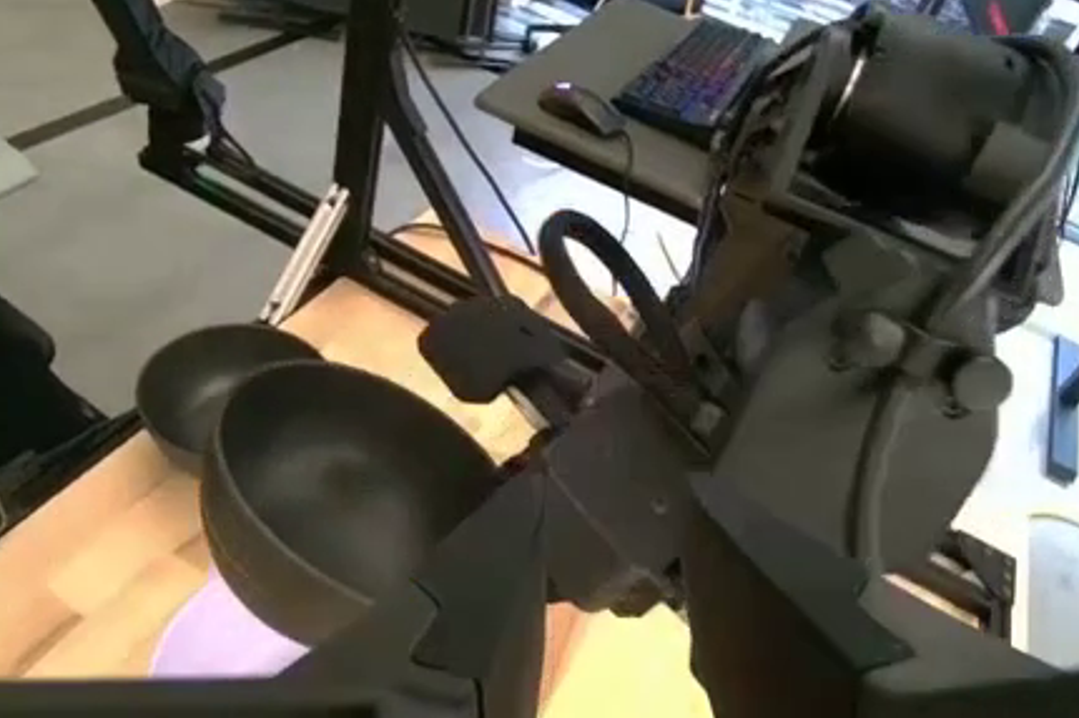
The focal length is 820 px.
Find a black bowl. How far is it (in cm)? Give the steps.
Pixel: (191, 375)
Opposite edges: (151, 435), (269, 326)
Apparent span = sqrt((269 - 151)**2 + (435 - 326)**2) = 161 px
Actual span ~ 12.9 cm
Distance = focal length * actual span / apparent span = 820 * 12.9 / 161 = 65.7 cm
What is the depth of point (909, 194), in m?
0.233
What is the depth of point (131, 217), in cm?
214.8
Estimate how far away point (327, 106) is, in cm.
274.7
